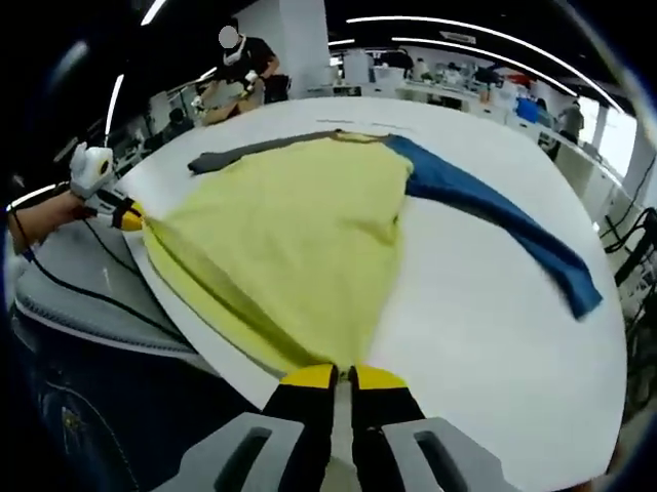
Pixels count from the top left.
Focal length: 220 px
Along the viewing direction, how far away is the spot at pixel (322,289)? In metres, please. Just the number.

0.160

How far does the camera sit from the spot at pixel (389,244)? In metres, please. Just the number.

0.190

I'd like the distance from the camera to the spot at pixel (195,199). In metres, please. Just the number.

0.289

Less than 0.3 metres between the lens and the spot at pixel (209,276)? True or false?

true

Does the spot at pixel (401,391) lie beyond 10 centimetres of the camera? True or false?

false

